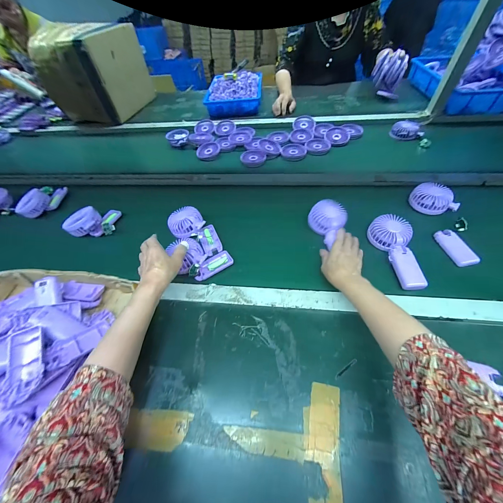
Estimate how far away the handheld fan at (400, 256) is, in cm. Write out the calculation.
Edge pixels: (377, 216), (427, 286)
Physical size ≈ 18.8 cm
Size in the image = sqrt((427 - 377)^2 + (286 - 216)^2) = 86 px
Focal length ≈ 220 px
Depth = focal length * physical size / size in the image = 220 * 18.8 / 86 = 48.1 cm
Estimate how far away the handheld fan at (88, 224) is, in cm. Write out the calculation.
Edge pixels: (63, 222), (117, 221)
Physical size ≈ 15.3 cm
Size in the image = sqrt((117 - 63)^2 + (222 - 221)^2) = 54 px
Depth = focal length * physical size / size in the image = 220 * 15.3 / 54 = 62.3 cm
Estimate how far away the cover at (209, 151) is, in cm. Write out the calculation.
Edge pixels: (196, 151), (220, 151)
Physical size ≈ 9.3 cm
Size in the image = 220 - 196 = 24 px
Depth = focal length * physical size / size in the image = 220 * 9.3 / 24 = 85.3 cm
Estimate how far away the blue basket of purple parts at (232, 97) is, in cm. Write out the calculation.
Edge pixels: (204, 96), (261, 96)
Physical size ≈ 27.1 cm
Size in the image = 261 - 204 = 57 px
Depth = focal length * physical size / size in the image = 220 * 27.1 / 57 = 104.6 cm
